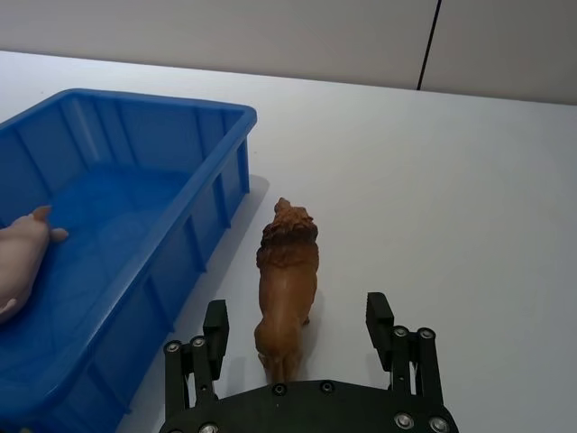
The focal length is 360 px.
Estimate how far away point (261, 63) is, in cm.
53.0
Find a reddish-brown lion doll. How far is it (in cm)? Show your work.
Location: (287, 267)
Endpoints: (259, 289), (316, 290)
Apparent size = √((316 − 259)² + (290 − 289)²) = 57 px
Actual size ≈ 3.0 cm
Depth = focal length × actual size ÷ apparent size = 360 × 3.0 ÷ 57 = 18.9 cm
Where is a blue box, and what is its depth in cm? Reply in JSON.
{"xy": [163, 101], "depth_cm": 29.3}
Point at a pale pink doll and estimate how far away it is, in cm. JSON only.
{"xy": [18, 263], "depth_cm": 21.2}
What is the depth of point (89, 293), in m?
0.230
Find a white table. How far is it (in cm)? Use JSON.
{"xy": [451, 199], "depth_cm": 30.8}
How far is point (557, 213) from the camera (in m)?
0.293
